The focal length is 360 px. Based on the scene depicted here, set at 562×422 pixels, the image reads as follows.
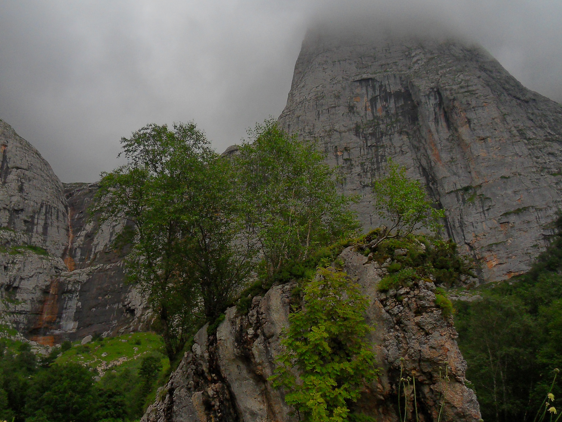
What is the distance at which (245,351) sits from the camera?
44.2 feet

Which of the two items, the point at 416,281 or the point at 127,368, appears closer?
the point at 416,281

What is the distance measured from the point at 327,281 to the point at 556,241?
79.8 meters

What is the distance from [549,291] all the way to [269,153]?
31202 millimetres

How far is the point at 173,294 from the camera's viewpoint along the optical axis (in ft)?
62.0

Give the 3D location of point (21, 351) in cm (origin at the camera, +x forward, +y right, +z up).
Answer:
(7320, -5354, -2892)

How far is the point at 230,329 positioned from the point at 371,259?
6.50m

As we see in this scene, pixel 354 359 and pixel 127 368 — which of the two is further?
pixel 127 368

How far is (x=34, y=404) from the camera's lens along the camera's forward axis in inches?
1300

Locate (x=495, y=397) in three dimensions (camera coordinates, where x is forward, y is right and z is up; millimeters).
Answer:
(21886, 13601, -11833)

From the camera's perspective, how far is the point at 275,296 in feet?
45.1

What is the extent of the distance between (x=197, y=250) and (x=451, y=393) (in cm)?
1315

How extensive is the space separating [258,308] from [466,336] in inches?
1010

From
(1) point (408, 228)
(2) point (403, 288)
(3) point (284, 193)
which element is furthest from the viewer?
(3) point (284, 193)

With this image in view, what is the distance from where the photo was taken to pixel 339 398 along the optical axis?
8.24m

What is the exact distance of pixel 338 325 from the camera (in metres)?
9.15

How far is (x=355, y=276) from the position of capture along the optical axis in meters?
12.3

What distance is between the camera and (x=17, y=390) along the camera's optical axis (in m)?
37.0

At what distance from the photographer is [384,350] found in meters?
10.2

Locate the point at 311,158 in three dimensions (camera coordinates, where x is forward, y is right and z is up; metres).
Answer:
(19.78, 1.66, 2.84)

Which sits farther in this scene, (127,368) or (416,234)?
(127,368)

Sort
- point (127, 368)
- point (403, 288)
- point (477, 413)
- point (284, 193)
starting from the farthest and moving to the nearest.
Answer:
point (127, 368) → point (284, 193) → point (403, 288) → point (477, 413)

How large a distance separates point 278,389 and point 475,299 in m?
55.2
